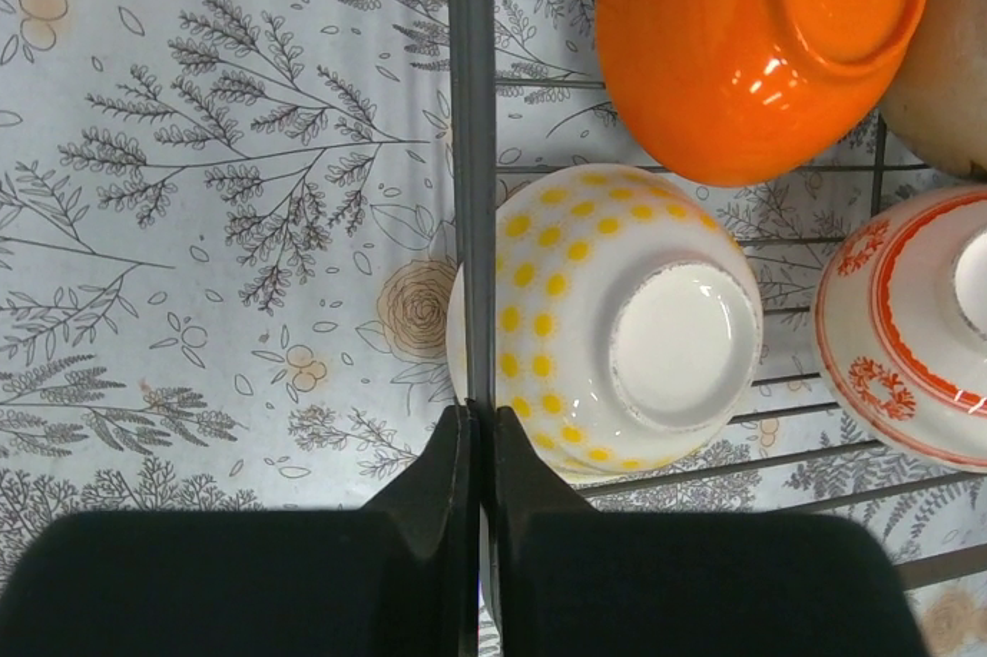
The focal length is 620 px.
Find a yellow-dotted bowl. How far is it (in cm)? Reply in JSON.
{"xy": [628, 299], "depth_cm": 18.0}
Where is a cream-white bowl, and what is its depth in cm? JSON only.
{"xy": [957, 295], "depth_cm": 19.6}
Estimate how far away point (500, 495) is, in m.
0.09
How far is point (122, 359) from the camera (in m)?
0.21
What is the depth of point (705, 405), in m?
0.20
